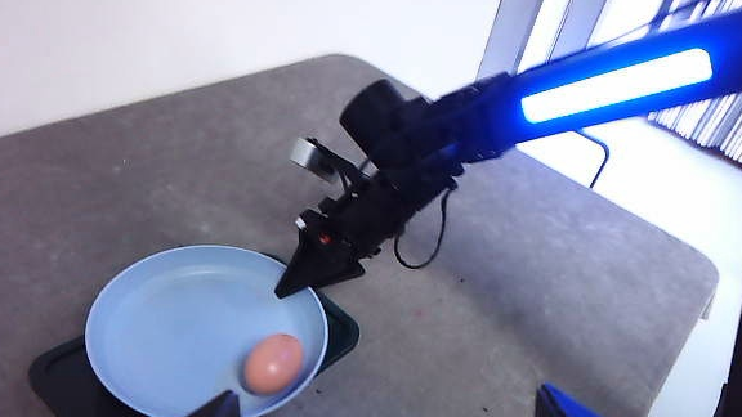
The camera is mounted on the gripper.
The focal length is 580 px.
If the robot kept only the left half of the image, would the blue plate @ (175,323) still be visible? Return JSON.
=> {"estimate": "yes"}
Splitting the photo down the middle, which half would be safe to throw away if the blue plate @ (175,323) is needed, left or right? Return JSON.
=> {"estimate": "right"}
